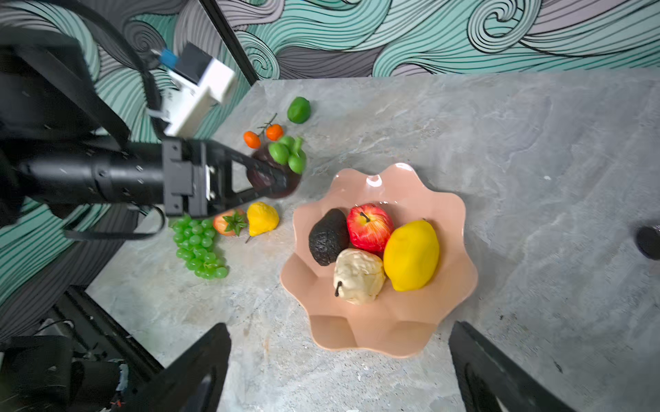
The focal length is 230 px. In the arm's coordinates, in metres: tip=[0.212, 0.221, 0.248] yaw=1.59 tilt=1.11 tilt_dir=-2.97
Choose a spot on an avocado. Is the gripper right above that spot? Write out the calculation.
Avocado: at (328, 237)
Where the gripper would land: (393, 364)
Gap right in the image: about -0.059 m
Gap up in the image: about 0.133 m
Image right, in the arm's axes = (cos(yaw), sin(yaw)) = (cos(1.59), sin(1.59)) = (-0.019, 1.000)
Image up, in the arm's axes = (-sin(yaw), cos(yaw)) = (-1.000, -0.019)
Move = gap right * image right + gap up * image up = -0.059 * (-0.019, 1.000) + 0.133 * (-1.000, -0.019) = (-0.132, -0.062) m
Target = tip + move = (0.212, 0.221) + (-0.132, -0.062) = (0.080, 0.159) m
Length of the move = sqrt((-0.132)^2 + (-0.062)^2) = 0.146 m
Lined up (within 0.02 m)? 0.146 >= 0.02, so no
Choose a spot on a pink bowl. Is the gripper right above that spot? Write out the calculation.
Pink bowl: at (393, 331)
Where the gripper would land: (393, 364)
Gap right in the image: about 0.009 m
Gap up in the image: about 0.028 m
Image right, in the arm's axes = (cos(yaw), sin(yaw)) = (cos(1.59), sin(1.59)) = (-0.019, 1.000)
Image up, in the arm's axes = (-sin(yaw), cos(yaw)) = (-1.000, -0.019)
Move = gap right * image right + gap up * image up = 0.009 * (-0.019, 1.000) + 0.028 * (-1.000, -0.019) = (-0.028, 0.008) m
Target = tip + move = (0.212, 0.221) + (-0.028, 0.008) = (0.184, 0.229) m
Length of the move = sqrt((-0.028)^2 + 0.008^2) = 0.029 m
Lined up (within 0.02 m)? 0.029 >= 0.02, so no
